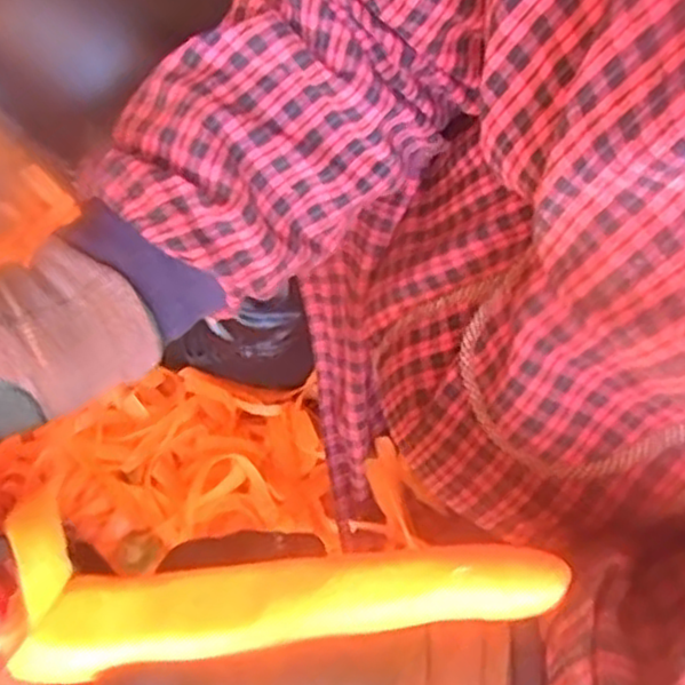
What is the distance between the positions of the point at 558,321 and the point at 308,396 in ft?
1.383

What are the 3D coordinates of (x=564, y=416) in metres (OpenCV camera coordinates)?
(0.095, 0.031, 0.361)

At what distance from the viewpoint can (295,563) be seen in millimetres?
322

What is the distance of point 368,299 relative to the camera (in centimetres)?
45.6

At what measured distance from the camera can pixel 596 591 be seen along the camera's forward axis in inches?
12.64

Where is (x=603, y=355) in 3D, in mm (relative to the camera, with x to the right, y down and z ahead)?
(103, 4, 332)

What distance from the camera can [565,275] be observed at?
10.97 inches

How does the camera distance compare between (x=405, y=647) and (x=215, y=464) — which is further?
(x=215, y=464)

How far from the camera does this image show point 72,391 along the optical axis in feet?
1.045

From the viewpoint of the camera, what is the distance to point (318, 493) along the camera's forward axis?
69.9 cm

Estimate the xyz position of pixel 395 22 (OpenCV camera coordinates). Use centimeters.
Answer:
(2.1, -12.8, 32.0)

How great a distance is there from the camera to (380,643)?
0.320 metres

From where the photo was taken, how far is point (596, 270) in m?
0.261

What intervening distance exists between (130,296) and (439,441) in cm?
17.3

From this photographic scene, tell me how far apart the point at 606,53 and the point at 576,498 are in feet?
0.729

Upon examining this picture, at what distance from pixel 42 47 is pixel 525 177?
29.6cm

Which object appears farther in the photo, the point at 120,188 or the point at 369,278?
the point at 369,278

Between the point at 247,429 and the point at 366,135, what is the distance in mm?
423

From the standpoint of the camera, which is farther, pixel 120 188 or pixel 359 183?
pixel 359 183

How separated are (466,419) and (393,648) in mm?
118

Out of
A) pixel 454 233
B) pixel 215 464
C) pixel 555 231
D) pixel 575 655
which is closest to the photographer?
pixel 555 231

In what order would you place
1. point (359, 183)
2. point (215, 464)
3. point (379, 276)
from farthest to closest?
point (215, 464)
point (379, 276)
point (359, 183)

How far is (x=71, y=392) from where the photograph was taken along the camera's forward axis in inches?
12.54
